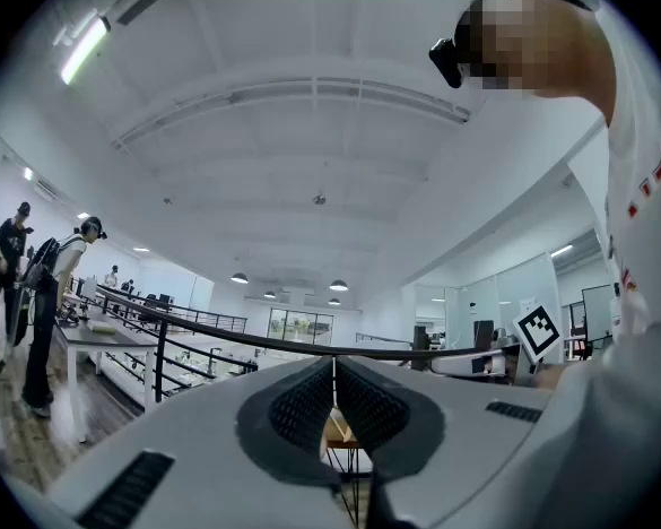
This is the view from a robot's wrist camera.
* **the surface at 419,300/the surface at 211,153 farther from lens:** surface at 419,300
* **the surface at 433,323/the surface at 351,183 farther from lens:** surface at 433,323
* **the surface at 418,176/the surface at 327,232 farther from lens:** surface at 327,232
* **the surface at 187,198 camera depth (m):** 3.46
